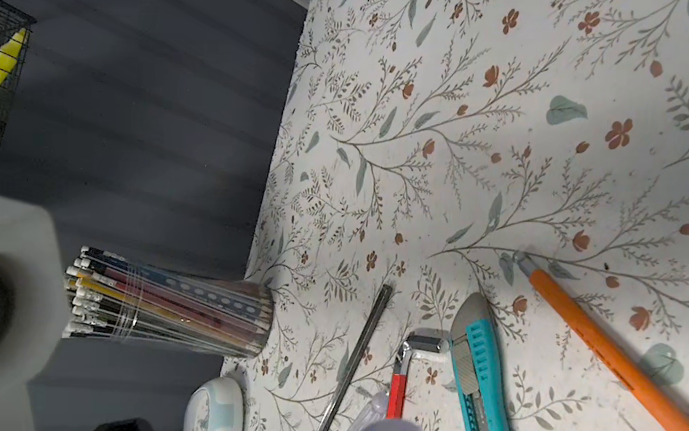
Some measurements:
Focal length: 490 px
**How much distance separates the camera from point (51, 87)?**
626 mm.

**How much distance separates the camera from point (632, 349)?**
220 mm.

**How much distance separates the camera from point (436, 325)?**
349 mm.

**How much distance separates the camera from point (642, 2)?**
273 mm.

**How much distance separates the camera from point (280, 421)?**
506 mm.

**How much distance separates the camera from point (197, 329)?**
543 mm.

